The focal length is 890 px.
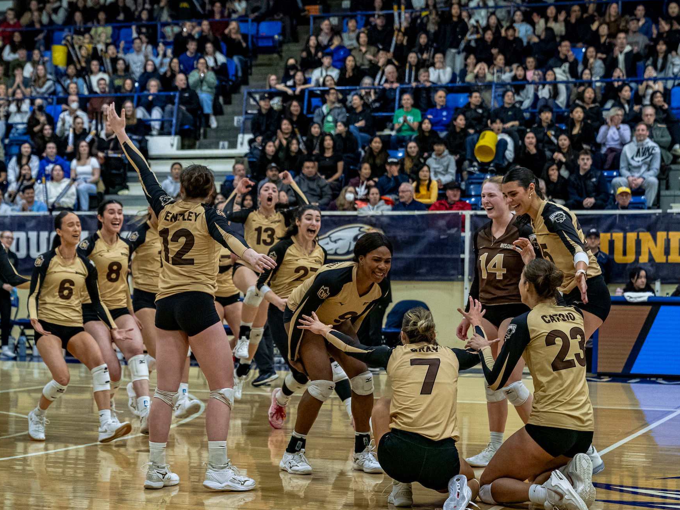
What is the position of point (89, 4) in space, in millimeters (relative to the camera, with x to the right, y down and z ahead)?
(-6498, -6503, 23235)

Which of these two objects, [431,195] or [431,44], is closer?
[431,195]

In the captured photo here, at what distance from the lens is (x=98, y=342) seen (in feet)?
27.8

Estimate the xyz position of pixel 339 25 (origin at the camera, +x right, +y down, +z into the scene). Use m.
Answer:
(-0.01, -5.44, 21.18)

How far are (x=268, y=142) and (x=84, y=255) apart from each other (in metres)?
8.14

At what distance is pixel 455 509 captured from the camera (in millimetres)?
5158

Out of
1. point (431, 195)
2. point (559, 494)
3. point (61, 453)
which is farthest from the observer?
point (431, 195)

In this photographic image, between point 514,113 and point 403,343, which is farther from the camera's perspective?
point 514,113

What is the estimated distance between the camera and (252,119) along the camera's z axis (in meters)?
18.3

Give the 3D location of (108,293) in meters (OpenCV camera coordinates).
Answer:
(-2.36, 0.40, 9.08)

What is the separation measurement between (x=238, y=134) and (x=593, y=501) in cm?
1484

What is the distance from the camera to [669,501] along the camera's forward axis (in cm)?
563

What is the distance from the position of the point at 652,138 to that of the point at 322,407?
8629mm

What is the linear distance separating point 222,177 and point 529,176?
1244cm

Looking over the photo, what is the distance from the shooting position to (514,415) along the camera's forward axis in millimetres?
9089

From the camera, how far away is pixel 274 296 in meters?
6.65

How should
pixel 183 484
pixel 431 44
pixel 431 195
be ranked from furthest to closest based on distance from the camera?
1. pixel 431 44
2. pixel 431 195
3. pixel 183 484

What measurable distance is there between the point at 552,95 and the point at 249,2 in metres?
8.62

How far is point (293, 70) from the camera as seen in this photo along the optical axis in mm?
18809

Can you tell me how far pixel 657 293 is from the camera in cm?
1323

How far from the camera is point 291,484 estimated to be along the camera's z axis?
6133mm

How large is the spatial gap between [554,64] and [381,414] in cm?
1281

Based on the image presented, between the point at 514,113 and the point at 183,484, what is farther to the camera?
the point at 514,113
